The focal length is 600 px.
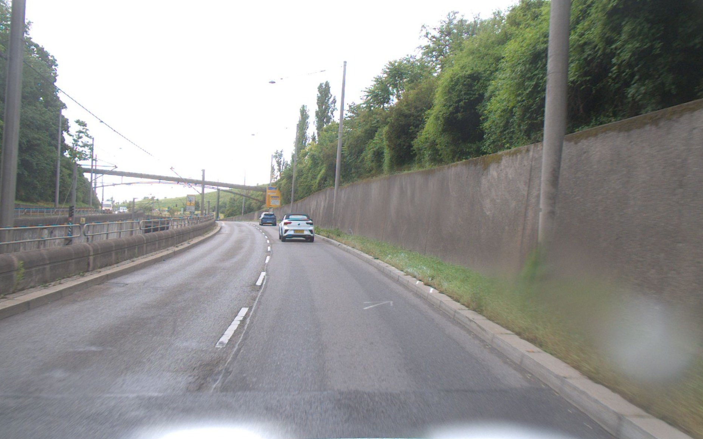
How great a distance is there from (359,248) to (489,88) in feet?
31.8

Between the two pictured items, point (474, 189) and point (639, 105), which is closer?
point (639, 105)

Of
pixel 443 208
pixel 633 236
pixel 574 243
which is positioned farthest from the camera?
pixel 443 208

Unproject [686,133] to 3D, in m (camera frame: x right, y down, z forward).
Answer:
(3.60, -0.88, 6.45)

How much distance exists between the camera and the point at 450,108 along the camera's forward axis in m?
17.6

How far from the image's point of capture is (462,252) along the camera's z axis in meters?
14.5

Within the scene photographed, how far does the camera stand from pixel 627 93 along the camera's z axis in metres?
10.4

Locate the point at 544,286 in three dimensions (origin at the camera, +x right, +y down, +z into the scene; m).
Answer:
(2.90, 0.96, 9.01)

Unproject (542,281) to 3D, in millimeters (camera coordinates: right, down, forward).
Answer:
(3021, 938, 9515)

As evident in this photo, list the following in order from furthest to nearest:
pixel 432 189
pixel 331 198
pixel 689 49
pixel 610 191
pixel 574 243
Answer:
pixel 331 198 > pixel 432 189 > pixel 689 49 > pixel 574 243 > pixel 610 191

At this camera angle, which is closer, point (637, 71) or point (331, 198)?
point (637, 71)

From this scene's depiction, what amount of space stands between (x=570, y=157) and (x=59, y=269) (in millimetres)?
9509

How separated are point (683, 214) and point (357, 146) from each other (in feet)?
116

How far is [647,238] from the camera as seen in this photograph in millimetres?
6905

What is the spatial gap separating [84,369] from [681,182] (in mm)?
6396

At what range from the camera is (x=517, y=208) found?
444 inches

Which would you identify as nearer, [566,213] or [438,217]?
[566,213]

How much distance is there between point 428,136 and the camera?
23.7 m

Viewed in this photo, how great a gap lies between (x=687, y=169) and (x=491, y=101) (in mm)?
10981

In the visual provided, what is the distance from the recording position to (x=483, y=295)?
8.80 meters

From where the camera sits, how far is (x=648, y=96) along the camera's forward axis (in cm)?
1022

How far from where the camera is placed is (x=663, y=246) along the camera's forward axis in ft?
21.5

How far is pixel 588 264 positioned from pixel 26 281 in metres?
9.05
